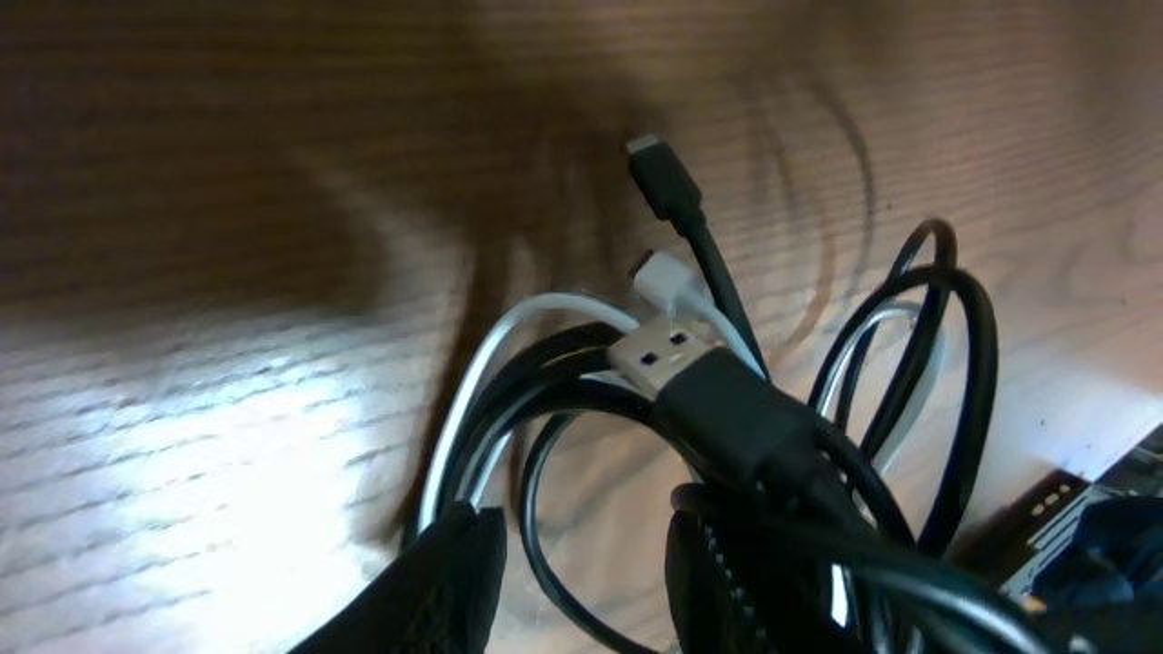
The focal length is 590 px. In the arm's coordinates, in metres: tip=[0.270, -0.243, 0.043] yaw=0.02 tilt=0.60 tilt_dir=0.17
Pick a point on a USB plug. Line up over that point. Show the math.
USB plug: pixel (664, 346)
Where the gripper would land: (461, 411)
Offset right in the image ≈ 0.020 m
Offset up in the image ≈ 0.028 m
Image right, in the arm's axes = (cos(yaw), sin(yaw)) = (cos(0.02), sin(0.02)) = (1.000, 0.020)
Image up, in the arm's axes = (-sin(yaw), cos(yaw)) = (-0.020, 1.000)
Move = offset right × image right + offset up × image up = 0.020 × (1.000, 0.020) + 0.028 × (-0.020, 1.000) = (0.019, 0.028) m
Goal = tip + move = (0.270, -0.243) + (0.019, 0.028) = (0.289, -0.215) m
Length of the move = √(0.019² + 0.028²) = 0.034 m
Lined up before moving (within 0.02 m)? 0.034 ≥ 0.02, so no
